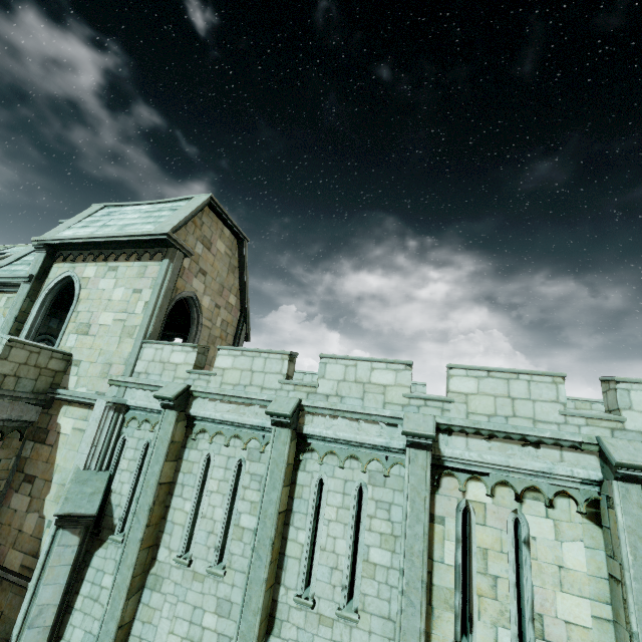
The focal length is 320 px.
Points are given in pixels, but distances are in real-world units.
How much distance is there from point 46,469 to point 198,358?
5698 millimetres

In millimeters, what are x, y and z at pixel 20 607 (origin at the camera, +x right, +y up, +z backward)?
(-7948, -7577, -8492)

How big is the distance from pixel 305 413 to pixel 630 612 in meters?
6.63

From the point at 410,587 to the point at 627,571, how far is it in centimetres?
362

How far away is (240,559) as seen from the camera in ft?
25.0

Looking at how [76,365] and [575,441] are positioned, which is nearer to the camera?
[575,441]

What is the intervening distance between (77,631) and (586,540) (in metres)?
11.8

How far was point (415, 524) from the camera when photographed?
6.45 m

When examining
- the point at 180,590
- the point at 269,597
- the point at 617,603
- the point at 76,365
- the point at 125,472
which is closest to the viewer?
the point at 617,603

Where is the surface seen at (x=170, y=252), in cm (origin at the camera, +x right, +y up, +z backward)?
(-543, 247, -1155)

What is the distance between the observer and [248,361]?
361 inches

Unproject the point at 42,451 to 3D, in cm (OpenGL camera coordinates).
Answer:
(-873, -411, -1007)

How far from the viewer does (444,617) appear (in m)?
6.28

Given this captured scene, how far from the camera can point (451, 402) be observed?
7.37 meters

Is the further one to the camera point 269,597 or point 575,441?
point 269,597

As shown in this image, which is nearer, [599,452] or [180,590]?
[599,452]

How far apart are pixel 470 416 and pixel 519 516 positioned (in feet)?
6.70

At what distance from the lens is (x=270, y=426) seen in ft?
27.2

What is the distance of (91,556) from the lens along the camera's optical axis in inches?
340

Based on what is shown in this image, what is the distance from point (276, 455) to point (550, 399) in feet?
20.4

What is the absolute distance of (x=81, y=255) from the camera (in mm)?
12969

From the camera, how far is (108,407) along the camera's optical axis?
382 inches

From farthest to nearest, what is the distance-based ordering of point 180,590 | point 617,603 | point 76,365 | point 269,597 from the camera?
1. point 76,365
2. point 180,590
3. point 269,597
4. point 617,603
